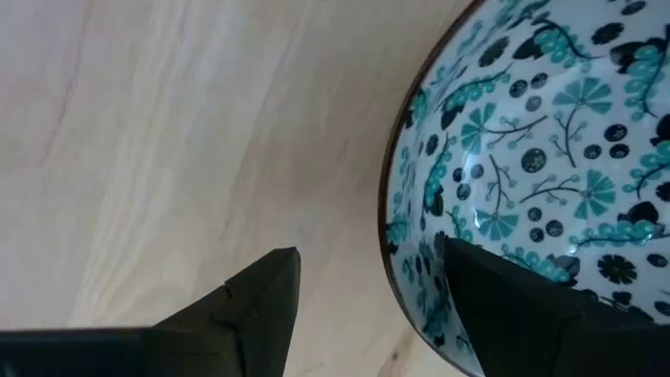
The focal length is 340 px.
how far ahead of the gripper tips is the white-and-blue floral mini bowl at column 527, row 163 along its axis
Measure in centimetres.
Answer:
2.4 centimetres or so.
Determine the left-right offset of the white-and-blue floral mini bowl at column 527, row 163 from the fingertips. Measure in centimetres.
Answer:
For the white-and-blue floral mini bowl at column 527, row 163: 6.0 centimetres right.
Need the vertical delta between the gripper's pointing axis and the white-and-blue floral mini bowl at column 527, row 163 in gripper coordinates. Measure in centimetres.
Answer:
I'd say 2.3 centimetres up.
